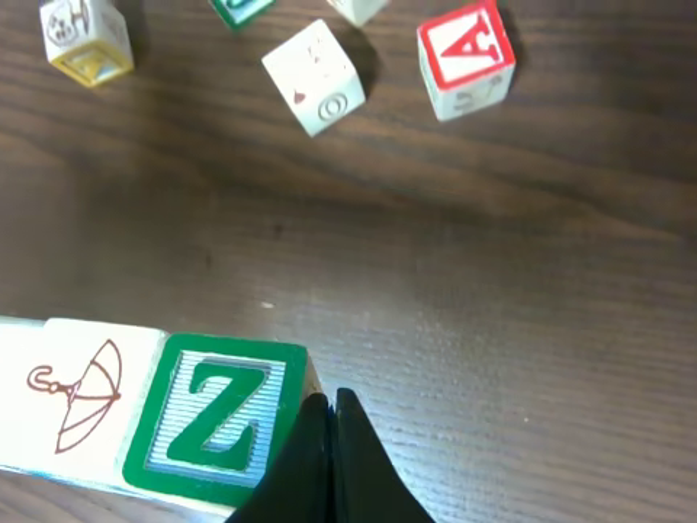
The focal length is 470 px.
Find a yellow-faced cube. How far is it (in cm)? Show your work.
Position in the image: (87, 50)
Opposite edges: (45, 48), (126, 32)
Size in the image = sqrt((126 - 45)^2 + (48 - 32)^2) = 83 px
Actual size: about 3.9 cm
Distance from the camera = focal length * actual size / size in the image = 470 * 3.9 / 83 = 22.1 cm
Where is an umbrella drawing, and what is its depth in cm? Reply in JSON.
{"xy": [92, 394], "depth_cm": 9.0}
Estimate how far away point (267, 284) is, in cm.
21.6
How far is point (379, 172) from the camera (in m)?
0.21
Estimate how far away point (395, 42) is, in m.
0.21
